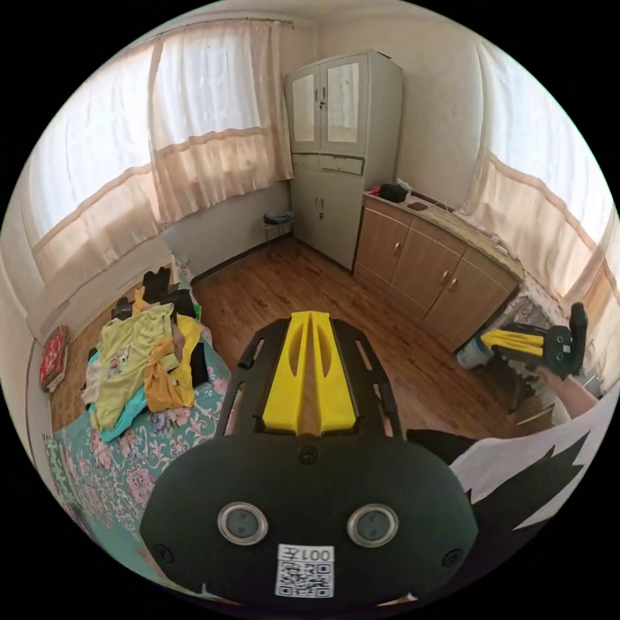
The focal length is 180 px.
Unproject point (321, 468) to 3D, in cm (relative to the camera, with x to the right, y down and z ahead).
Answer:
(0.3, 4.5, 4.3)

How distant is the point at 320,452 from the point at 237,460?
26 millimetres

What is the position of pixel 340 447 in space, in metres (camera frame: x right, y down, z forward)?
(0.008, 0.041, 0.048)

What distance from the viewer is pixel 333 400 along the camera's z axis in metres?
0.07

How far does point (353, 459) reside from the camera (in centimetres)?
4.5

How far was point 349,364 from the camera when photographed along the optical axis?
85 millimetres

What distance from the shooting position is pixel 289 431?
0.06 metres

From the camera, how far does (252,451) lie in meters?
0.05

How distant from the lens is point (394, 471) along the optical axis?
40 mm

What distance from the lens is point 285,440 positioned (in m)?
0.05

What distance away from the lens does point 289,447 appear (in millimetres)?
48

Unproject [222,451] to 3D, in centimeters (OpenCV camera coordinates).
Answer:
(-2.9, 4.3, 4.5)

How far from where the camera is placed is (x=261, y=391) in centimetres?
7.2
